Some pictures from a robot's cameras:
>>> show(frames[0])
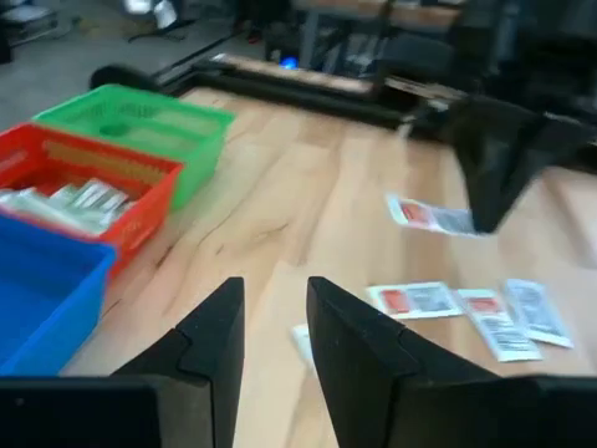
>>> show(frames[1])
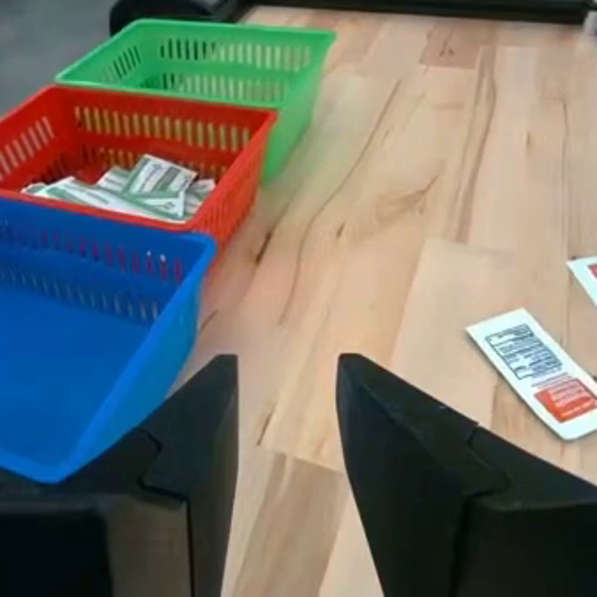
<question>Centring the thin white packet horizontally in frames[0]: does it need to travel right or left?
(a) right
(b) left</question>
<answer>b</answer>
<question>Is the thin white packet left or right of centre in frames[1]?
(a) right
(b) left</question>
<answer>a</answer>
